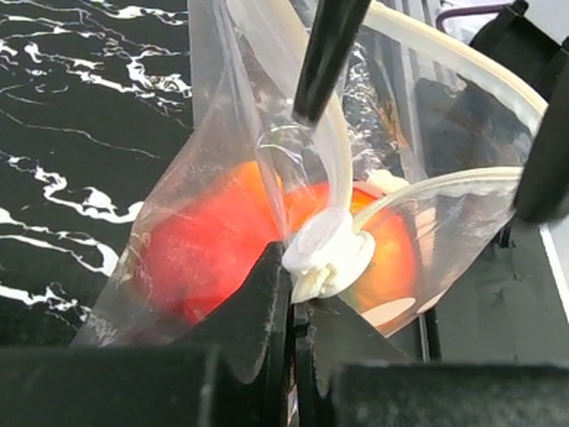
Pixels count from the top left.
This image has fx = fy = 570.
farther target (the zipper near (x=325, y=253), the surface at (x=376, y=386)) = the zipper near (x=325, y=253)
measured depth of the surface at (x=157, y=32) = 49.9 cm
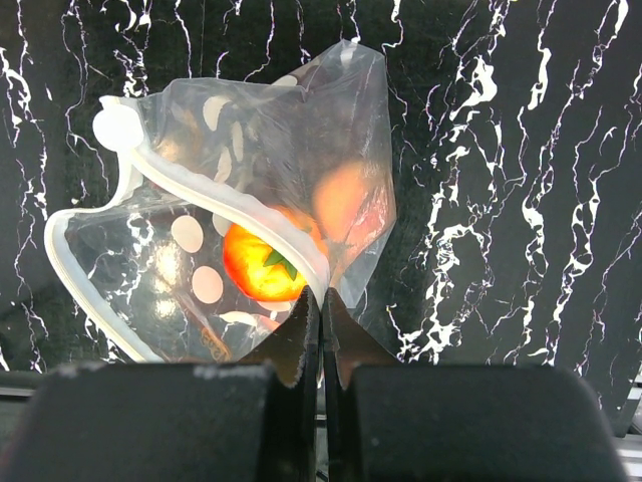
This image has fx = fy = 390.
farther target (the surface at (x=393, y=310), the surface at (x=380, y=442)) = the surface at (x=393, y=310)
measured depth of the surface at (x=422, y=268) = 40.4 cm
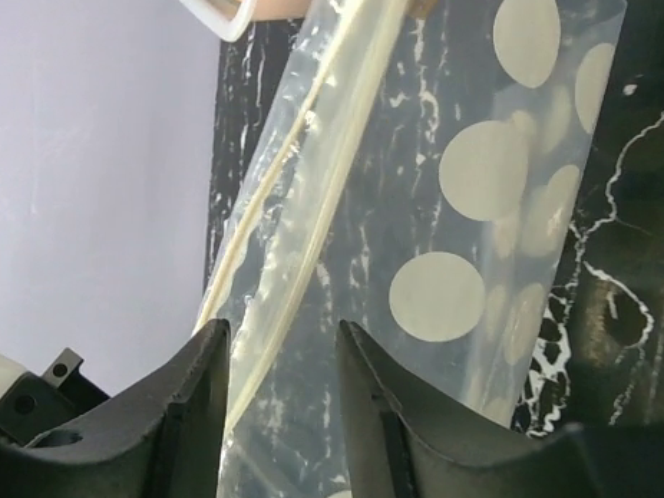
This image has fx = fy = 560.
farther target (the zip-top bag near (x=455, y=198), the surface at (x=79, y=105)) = the surface at (x=79, y=105)
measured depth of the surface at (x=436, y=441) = 7.4 cm
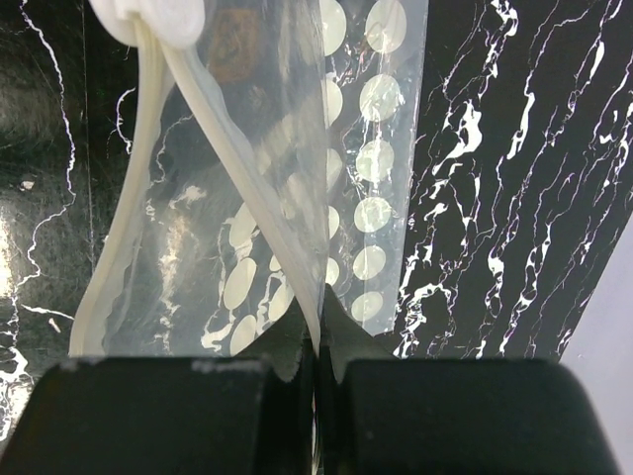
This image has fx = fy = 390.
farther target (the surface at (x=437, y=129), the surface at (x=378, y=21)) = the surface at (x=437, y=129)
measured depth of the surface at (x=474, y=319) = 39.0 cm
